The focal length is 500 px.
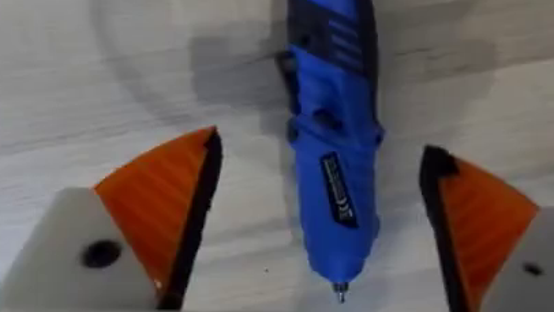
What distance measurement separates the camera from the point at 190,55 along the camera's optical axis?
11.12 inches

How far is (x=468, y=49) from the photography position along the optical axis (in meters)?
0.291

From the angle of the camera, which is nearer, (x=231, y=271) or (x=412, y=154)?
(x=412, y=154)

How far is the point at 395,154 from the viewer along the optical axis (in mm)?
320

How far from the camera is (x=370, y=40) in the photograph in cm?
25.4

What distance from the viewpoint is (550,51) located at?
295 millimetres

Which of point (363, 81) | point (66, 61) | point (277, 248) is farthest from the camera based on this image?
point (277, 248)

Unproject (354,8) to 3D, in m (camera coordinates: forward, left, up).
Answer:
(0.241, -0.038, 0.073)

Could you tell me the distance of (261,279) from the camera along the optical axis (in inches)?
14.01

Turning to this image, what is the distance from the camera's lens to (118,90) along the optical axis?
289 millimetres

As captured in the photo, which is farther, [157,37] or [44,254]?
[157,37]

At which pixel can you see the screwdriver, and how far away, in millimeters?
(328,113), 263 millimeters

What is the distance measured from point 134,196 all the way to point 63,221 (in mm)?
23

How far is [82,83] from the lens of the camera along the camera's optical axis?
28.6 cm

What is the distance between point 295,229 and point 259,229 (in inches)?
0.94

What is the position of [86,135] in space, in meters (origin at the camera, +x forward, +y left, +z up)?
(0.300, 0.111, 0.012)

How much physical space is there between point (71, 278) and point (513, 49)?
0.269 metres

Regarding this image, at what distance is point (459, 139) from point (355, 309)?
5.91 inches
